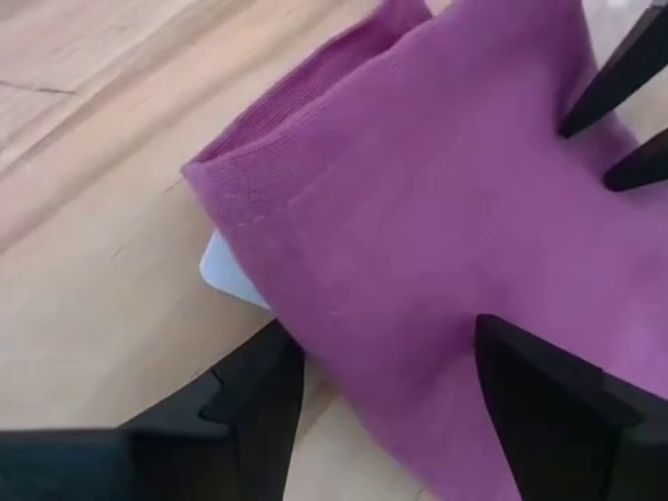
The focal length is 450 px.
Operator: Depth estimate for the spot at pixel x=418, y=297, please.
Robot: I'd estimate 11 cm.
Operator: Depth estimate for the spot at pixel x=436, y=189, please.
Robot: I'd estimate 11 cm.
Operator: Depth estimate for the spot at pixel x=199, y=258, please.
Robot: I'd estimate 10 cm.
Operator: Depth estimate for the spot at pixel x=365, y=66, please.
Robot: I'd estimate 10 cm.
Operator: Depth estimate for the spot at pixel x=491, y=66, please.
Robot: I'd estimate 11 cm.
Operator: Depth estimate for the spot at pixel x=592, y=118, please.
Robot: I'd estimate 12 cm.
